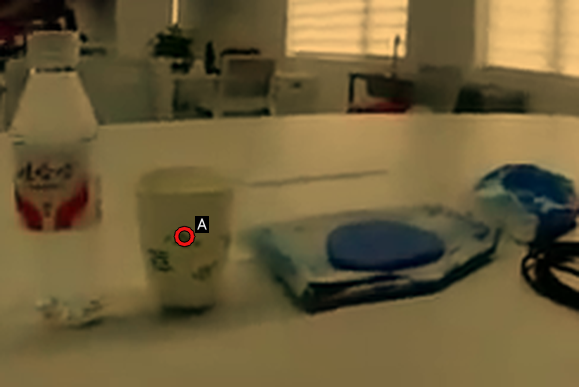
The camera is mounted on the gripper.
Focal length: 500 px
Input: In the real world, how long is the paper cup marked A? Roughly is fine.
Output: 97 millimetres
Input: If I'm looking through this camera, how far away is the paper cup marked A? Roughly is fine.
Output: 295 millimetres
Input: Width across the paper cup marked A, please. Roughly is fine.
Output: 55 millimetres
